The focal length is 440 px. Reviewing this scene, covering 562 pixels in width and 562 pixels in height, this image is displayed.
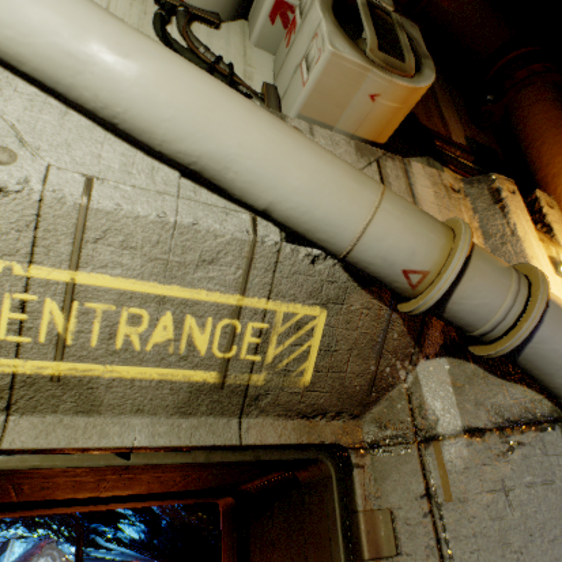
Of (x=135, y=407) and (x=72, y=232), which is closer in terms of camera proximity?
(x=72, y=232)

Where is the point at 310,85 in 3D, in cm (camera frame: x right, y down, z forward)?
(17, -107, 238)

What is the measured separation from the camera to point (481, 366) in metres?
2.17

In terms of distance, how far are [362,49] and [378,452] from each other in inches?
89.2

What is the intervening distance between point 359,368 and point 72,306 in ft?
4.17

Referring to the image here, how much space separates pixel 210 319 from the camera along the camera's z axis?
182 cm

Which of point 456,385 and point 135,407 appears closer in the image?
point 135,407

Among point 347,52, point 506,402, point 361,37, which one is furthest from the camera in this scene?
point 361,37

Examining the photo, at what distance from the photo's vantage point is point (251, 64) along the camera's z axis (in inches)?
115

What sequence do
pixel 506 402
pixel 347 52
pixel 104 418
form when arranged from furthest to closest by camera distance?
pixel 347 52, pixel 506 402, pixel 104 418

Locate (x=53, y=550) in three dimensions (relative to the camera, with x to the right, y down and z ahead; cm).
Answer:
(-1779, 2143, 3675)

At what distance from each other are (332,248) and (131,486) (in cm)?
199

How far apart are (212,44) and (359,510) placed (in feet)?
9.27

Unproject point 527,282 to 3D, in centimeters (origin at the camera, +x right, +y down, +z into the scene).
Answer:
(105, 1, 174)

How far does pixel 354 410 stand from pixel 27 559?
94.2 ft

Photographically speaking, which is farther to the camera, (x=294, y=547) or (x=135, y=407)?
(x=294, y=547)

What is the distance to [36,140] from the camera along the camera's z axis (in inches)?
63.8

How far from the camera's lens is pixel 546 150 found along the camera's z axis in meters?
3.19

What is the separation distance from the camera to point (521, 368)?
6.04 feet

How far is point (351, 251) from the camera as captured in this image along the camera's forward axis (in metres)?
1.70

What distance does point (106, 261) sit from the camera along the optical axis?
5.40 feet

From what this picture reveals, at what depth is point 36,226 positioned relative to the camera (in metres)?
1.55

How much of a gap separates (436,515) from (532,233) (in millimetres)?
1729
